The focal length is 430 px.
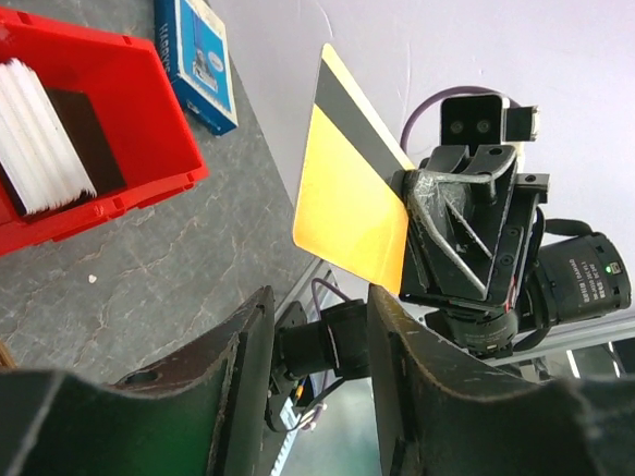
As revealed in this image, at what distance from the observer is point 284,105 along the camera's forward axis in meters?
0.75

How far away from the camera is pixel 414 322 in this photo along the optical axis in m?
0.11

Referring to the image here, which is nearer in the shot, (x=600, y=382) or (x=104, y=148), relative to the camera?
(x=600, y=382)

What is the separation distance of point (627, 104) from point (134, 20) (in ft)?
2.30

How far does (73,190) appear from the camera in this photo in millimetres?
266

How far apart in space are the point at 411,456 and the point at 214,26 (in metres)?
0.65

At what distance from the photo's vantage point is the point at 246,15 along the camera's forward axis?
0.72 m

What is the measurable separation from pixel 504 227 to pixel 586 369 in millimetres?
797

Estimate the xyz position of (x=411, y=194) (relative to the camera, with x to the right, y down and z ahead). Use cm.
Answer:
(3.6, -1.7, 16.5)

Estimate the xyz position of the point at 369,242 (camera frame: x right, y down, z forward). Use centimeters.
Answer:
(1.8, 0.1, 14.4)

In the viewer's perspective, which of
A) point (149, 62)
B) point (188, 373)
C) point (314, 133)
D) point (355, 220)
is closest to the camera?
point (188, 373)

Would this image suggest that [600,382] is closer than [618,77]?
Yes

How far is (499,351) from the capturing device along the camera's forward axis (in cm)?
32.9

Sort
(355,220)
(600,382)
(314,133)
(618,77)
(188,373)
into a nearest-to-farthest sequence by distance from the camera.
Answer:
(600,382)
(188,373)
(314,133)
(355,220)
(618,77)

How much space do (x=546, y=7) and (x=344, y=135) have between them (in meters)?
0.68

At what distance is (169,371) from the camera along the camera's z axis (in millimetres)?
78

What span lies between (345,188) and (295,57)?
0.66 meters

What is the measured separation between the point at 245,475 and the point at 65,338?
0.822ft

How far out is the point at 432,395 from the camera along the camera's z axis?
6.2 centimetres

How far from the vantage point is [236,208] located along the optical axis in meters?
0.57

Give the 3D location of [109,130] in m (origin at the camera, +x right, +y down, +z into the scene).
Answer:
(-0.181, -0.094, 0.374)

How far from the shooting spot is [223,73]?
23.19 inches

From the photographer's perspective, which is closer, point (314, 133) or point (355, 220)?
point (314, 133)
